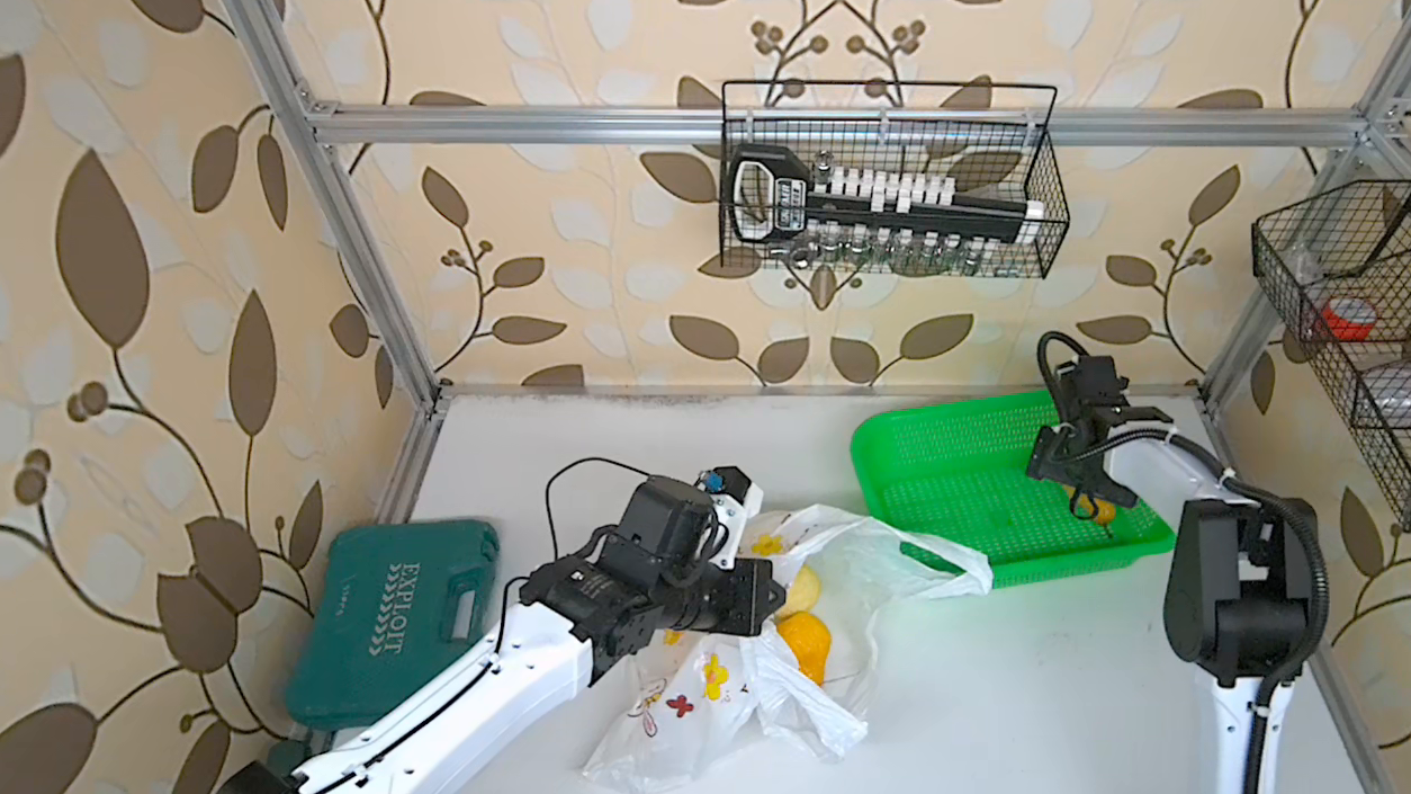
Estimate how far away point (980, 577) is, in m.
0.833
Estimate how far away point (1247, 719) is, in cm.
62.9
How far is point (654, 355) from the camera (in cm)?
122.7
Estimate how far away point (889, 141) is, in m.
0.940
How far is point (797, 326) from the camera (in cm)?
118.5
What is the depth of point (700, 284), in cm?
112.4
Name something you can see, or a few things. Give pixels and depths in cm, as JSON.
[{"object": "black white tool set", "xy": [778, 194], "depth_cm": 85.6}, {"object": "red tape roll", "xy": [1349, 319], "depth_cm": 82.8}]
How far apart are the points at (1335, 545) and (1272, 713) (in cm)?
51.1
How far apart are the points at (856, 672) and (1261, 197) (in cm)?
76.5
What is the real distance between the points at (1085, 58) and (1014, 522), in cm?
54.5
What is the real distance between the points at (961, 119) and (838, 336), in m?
0.365
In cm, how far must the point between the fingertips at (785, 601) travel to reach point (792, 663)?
7.6
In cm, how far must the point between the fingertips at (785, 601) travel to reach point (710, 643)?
8.3
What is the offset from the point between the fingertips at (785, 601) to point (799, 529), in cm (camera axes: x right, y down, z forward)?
1.5, -6.6, 6.4
